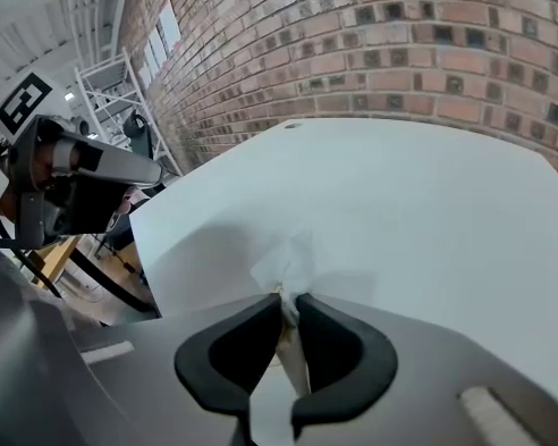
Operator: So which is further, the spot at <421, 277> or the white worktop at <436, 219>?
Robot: white worktop at <436, 219>
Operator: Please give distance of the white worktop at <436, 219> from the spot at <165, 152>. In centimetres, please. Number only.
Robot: 259.4
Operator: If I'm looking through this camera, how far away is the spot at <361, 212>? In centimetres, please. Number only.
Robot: 16.9
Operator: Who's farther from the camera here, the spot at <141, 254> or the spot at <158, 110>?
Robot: spot at <158, 110>
